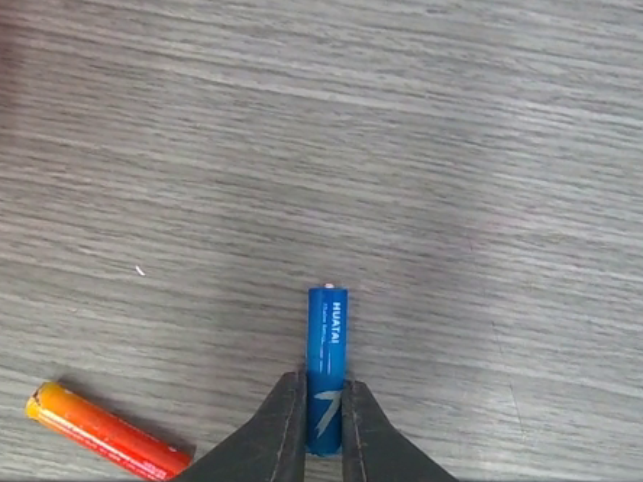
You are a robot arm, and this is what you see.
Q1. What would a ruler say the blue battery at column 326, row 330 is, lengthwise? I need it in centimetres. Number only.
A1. 4.3

